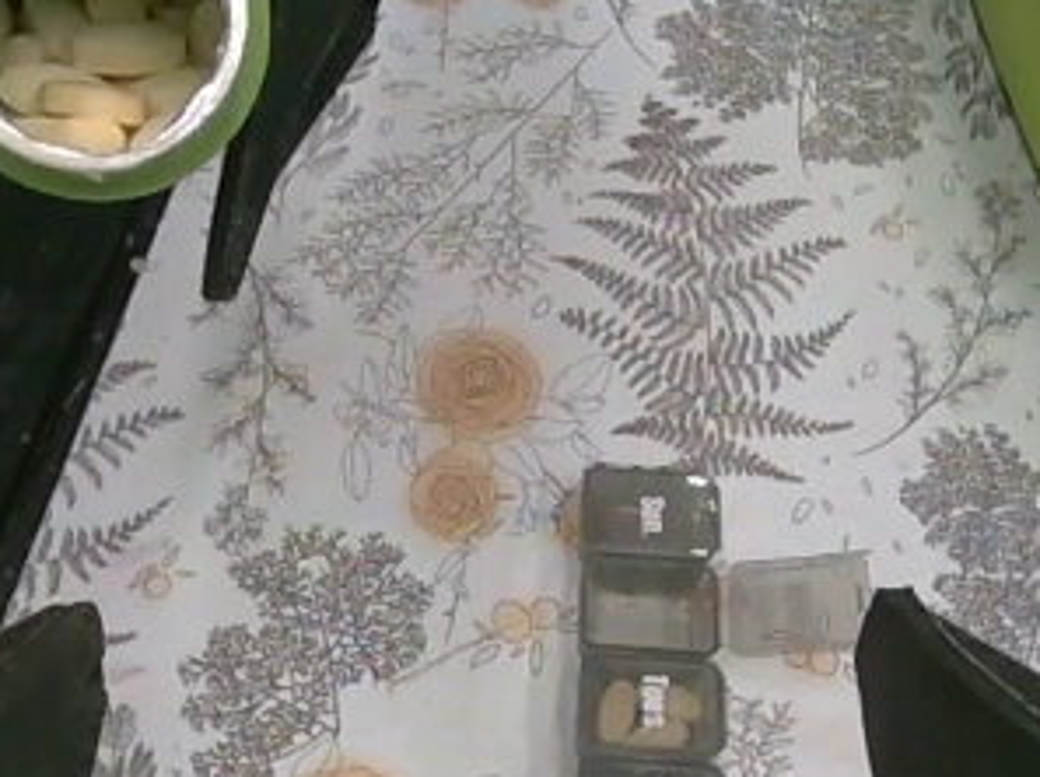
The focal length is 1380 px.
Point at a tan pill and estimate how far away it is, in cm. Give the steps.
Position in the image: (117, 47)
Edges: (68, 50), (183, 50)
Apparent span = 183 - 68 = 115 px
Physical span: about 1.6 cm
Distance = focal length * physical span / apparent span = 1380 * 1.6 / 115 = 19.2 cm
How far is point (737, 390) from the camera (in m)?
0.441
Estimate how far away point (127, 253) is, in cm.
44.9
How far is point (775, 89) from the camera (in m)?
0.502
